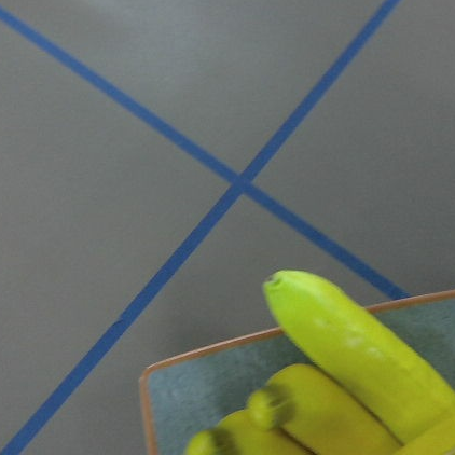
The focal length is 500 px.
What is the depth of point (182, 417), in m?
0.264
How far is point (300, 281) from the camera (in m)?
0.249
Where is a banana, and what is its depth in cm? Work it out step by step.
Location: (345, 341)
Edge pixels: (335, 379), (383, 325)
Apparent size = sqrt((383 - 335)^2 + (379 - 325)^2) = 72 px
True size ≈ 3.6 cm
Distance = focal length * true size / apparent size = 500 * 3.6 / 72 = 25.0 cm
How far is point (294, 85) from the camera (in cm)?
40.1
